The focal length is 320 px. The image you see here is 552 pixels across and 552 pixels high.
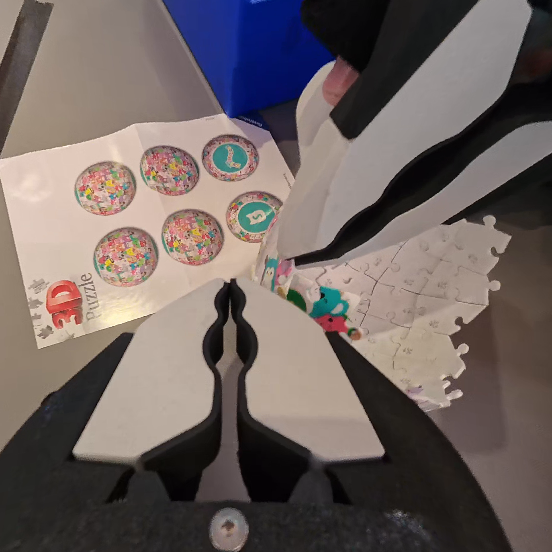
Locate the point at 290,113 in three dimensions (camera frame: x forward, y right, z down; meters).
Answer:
(0.299, 0.008, -0.139)

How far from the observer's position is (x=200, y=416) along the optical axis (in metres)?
0.07

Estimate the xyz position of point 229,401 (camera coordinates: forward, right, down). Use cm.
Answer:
(20.5, -3.3, 8.4)

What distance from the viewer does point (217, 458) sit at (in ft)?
0.63

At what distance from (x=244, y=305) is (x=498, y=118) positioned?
0.09 meters

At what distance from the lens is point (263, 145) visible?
0.28m

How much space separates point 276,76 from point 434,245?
0.562ft

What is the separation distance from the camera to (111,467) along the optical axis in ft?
0.18

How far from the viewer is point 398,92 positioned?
3.49 inches

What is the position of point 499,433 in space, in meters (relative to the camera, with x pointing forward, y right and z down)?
(0.242, 0.154, 0.112)

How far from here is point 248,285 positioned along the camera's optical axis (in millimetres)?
117

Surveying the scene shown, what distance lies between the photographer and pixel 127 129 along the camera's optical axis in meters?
0.25

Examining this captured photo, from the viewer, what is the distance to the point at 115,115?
259 millimetres

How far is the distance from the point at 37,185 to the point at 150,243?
3.75 inches

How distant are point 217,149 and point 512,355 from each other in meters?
0.28

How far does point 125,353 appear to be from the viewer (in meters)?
0.08

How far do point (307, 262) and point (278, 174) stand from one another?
156 mm
